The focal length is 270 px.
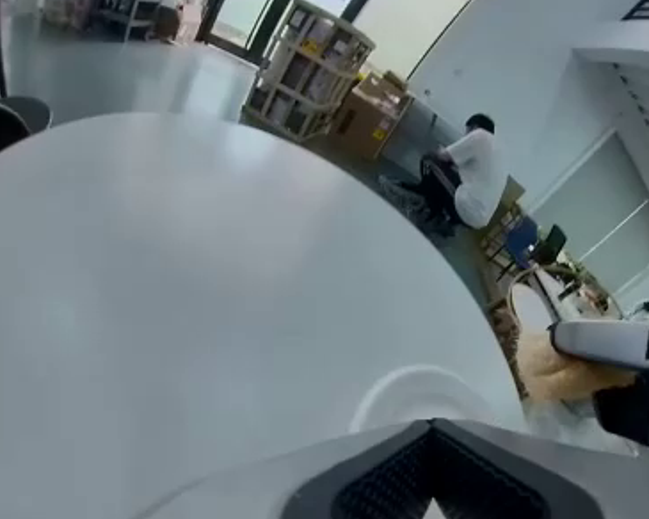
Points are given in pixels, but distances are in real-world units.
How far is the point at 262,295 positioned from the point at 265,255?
38mm

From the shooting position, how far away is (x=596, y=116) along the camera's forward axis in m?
2.071

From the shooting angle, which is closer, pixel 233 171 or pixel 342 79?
pixel 233 171

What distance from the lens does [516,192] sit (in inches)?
113.44

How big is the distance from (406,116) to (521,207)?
2088 mm

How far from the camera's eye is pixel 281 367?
0.163m

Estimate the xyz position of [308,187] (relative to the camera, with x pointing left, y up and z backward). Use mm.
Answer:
(19, 79, -306)

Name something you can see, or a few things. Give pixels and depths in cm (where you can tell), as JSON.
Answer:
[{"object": "plate", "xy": [420, 391]}, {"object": "scrubber", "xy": [562, 377], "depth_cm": 12.0}]

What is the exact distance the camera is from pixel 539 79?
2.147 meters

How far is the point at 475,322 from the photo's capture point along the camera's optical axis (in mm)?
274

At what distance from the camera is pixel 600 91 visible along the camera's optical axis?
1.894m

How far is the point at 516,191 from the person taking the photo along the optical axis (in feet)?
9.429

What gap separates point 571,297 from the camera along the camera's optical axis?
122.1 cm

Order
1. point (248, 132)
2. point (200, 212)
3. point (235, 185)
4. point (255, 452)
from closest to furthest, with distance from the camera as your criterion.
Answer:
point (255, 452), point (200, 212), point (235, 185), point (248, 132)

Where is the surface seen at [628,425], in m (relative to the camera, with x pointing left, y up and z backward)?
(-0.204, -0.119, -0.086)

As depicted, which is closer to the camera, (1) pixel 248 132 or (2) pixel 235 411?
(2) pixel 235 411

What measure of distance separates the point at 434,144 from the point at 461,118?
1.757 feet

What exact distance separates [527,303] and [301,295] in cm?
107.6
